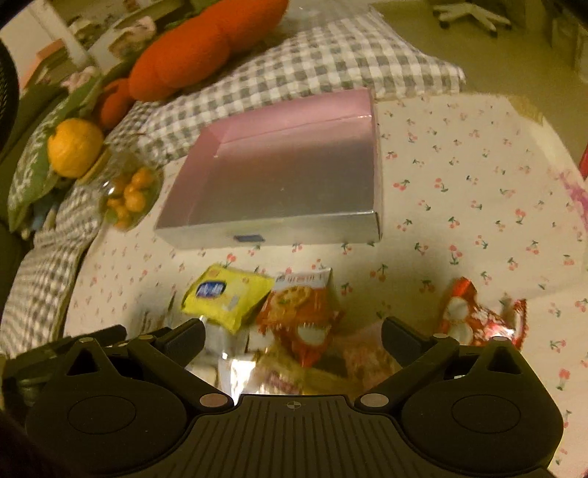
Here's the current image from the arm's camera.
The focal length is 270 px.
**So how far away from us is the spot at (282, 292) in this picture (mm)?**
210 mm.

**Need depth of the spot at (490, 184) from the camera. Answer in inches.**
8.6 in.

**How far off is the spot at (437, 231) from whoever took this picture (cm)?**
22.0 cm.

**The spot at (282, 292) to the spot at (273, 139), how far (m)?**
0.245 m.

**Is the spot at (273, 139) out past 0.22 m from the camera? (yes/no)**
Yes.

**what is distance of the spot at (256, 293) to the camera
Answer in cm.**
23.2 cm.

